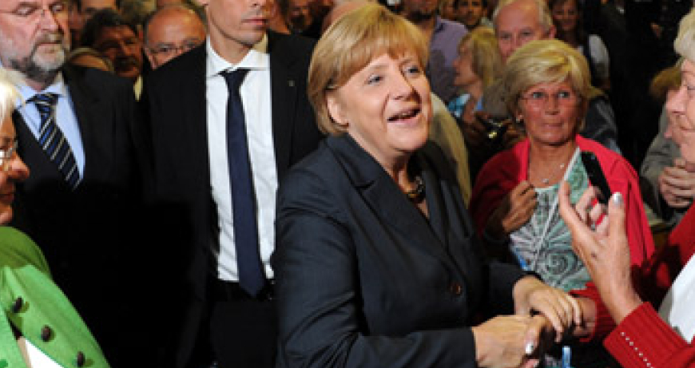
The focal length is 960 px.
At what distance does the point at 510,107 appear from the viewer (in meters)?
3.66

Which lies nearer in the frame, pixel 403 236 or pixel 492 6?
pixel 403 236

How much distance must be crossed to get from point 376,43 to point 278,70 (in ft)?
3.42

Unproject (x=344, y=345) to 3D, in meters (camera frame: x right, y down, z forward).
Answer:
(-0.01, 0.33, 2.00)

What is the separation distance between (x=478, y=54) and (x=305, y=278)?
322 centimetres

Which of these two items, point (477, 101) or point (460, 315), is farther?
point (477, 101)

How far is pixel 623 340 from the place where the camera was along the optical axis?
6.65 ft

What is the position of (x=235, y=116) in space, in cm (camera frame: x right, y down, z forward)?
(-38, -23, 322)

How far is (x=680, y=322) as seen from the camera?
7.26 ft

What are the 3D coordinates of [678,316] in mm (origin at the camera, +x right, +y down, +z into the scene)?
(762, 305, 2233)

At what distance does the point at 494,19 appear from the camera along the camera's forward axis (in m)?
5.15

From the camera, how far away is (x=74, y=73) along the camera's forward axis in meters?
3.23

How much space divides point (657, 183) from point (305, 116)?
4.89ft

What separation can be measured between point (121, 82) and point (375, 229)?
1.44 m

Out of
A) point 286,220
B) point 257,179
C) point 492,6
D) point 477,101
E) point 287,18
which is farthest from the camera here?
point 492,6

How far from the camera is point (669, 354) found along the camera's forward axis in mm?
1950

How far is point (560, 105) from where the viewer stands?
11.5 ft

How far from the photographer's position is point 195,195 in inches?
125

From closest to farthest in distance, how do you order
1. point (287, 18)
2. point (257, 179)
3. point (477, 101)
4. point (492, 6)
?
1. point (257, 179)
2. point (477, 101)
3. point (287, 18)
4. point (492, 6)

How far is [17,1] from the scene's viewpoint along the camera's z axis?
3.16 m

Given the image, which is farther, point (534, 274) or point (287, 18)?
point (287, 18)

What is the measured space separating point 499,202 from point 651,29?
2.84 meters

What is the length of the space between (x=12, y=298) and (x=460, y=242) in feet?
3.42
